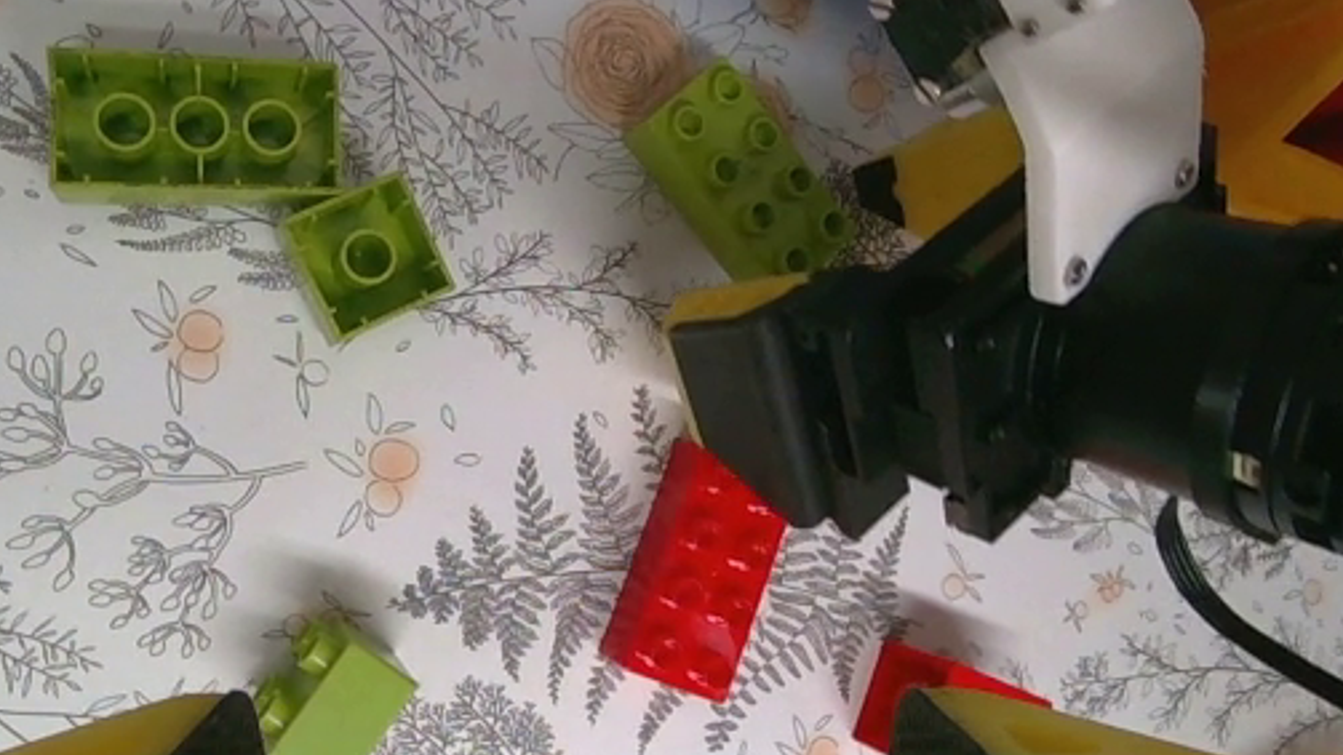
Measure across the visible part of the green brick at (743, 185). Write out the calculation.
True span ≈ 3.6 cm
Edge pixels: (692, 225), (794, 147)
Span in pixels = √((794 − 692)² + (225 − 147)²) = 128 px
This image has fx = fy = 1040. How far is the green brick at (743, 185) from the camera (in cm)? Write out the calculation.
Distance from the camera = focal length × true span ÷ span in pixels = 1040 × 3.6 ÷ 128 = 29.2 cm
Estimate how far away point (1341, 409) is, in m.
0.167
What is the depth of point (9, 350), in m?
0.242
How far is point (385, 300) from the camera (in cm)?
25.3
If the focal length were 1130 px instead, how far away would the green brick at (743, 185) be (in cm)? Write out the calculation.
Distance from the camera = focal length × true span ÷ span in pixels = 1130 × 3.6 ÷ 128 = 31.8 cm
